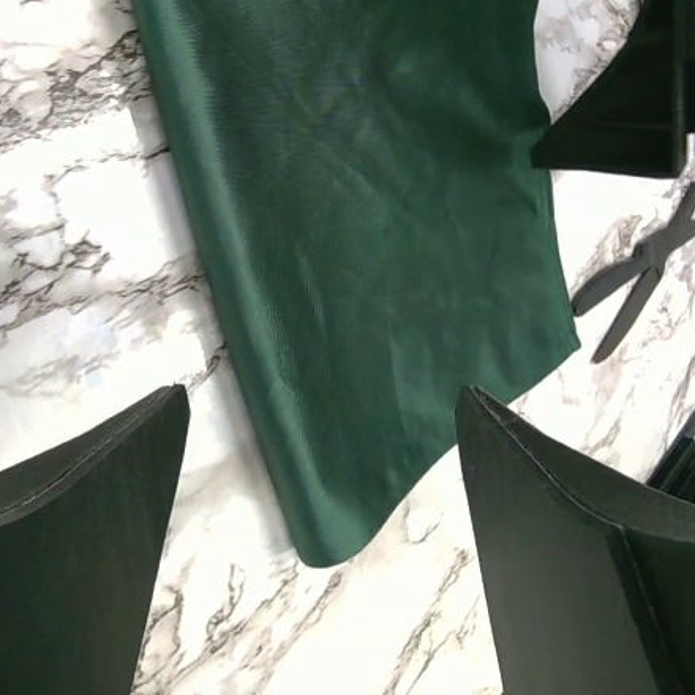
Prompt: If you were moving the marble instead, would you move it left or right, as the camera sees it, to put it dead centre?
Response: Right.

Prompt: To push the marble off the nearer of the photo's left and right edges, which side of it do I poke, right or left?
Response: Right.

